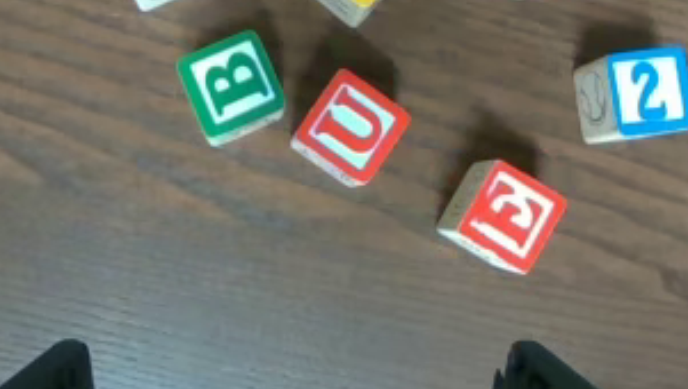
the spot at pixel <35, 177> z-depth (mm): 270
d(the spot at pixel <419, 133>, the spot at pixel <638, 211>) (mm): 91
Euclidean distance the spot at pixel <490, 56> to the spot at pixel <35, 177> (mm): 181
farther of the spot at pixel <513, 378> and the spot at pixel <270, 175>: spot at pixel <270, 175>
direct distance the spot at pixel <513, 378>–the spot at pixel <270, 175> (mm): 196
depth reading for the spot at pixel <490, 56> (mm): 293
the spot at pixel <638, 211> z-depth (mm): 300
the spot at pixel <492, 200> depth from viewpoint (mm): 261
